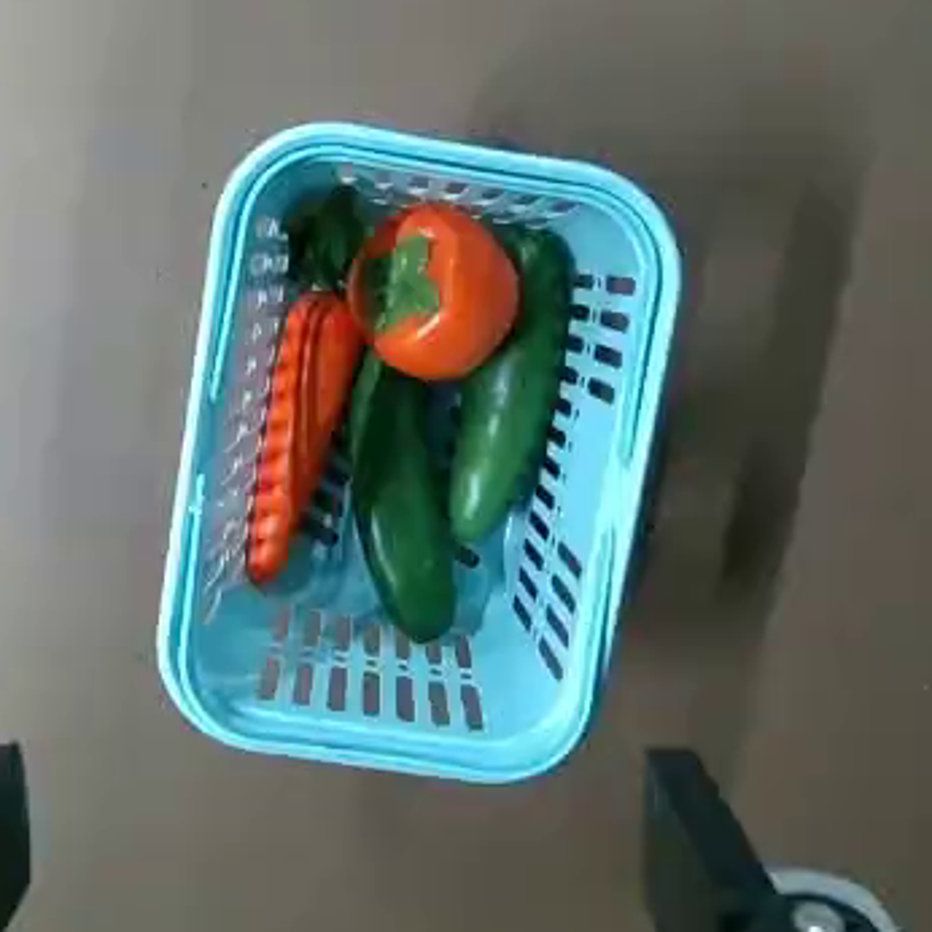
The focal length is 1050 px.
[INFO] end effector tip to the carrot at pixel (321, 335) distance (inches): 15.9
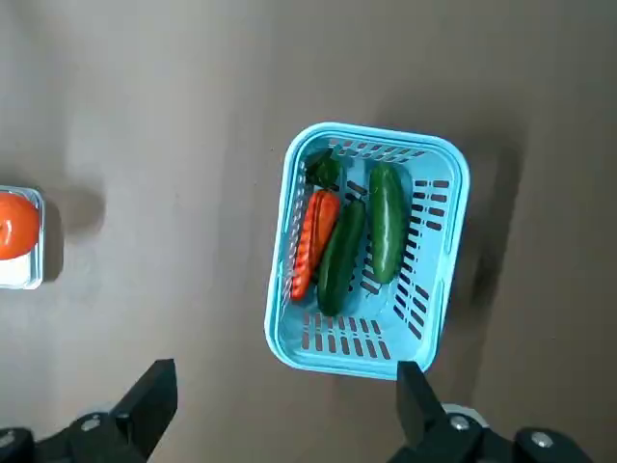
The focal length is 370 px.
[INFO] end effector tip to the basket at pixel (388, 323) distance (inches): 15.9
